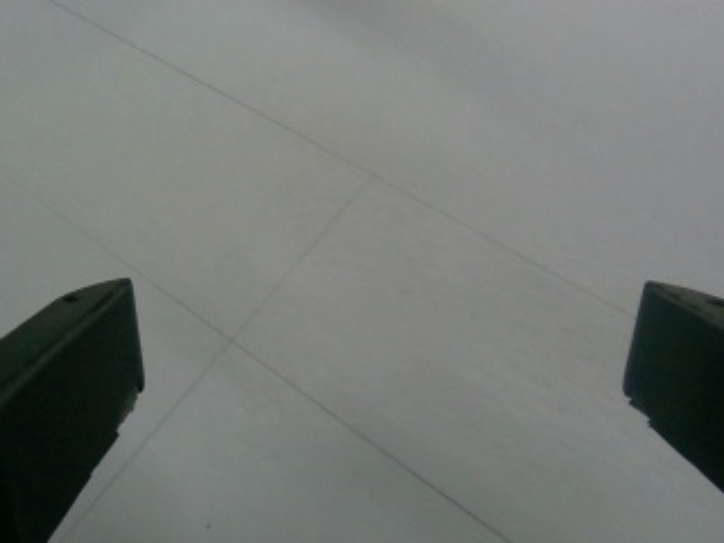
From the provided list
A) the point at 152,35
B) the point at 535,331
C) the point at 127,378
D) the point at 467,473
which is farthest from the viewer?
the point at 152,35

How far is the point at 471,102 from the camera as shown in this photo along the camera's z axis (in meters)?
0.237

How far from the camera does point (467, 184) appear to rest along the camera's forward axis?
0.704ft

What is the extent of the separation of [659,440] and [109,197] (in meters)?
0.228

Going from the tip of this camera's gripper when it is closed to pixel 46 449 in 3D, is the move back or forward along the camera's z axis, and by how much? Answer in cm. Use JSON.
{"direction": "back", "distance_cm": 5.0}

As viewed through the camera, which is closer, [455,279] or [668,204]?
[455,279]

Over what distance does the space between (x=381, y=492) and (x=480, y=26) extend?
23.3 cm

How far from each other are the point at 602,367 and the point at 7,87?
0.961 ft

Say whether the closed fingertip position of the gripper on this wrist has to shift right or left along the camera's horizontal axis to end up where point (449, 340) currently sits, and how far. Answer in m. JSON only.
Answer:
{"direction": "right", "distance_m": 0.029}

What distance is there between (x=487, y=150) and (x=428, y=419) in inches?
4.84

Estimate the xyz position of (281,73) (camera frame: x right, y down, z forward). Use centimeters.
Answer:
(-4.0, -9.8, 24.1)

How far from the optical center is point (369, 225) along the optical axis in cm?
20.3

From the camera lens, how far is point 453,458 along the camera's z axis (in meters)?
0.164

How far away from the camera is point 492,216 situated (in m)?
0.207

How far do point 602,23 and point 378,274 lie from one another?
0.638 ft

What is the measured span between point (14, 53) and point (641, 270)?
1.026 ft

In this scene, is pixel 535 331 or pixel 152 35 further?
pixel 152 35

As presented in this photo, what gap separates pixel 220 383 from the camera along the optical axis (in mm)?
171

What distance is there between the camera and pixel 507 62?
25.0 cm

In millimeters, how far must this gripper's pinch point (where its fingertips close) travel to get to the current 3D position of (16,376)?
71

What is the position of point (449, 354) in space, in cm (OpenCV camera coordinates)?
(3.1, 3.0, 18.0)

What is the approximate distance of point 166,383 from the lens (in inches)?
6.70

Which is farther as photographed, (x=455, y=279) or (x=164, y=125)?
(x=164, y=125)

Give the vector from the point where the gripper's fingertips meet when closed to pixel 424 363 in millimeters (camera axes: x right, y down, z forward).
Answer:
(19, 27, 65)

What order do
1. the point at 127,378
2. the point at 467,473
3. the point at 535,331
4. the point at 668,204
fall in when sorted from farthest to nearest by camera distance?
the point at 668,204
the point at 535,331
the point at 467,473
the point at 127,378

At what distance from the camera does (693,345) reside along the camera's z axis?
0.081m

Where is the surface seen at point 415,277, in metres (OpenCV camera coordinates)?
(0.020, 0.002, 0.193)
